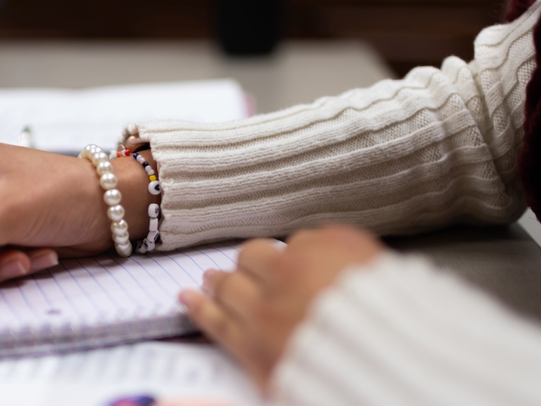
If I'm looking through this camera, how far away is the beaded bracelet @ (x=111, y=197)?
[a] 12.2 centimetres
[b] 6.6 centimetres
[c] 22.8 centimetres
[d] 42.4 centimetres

d

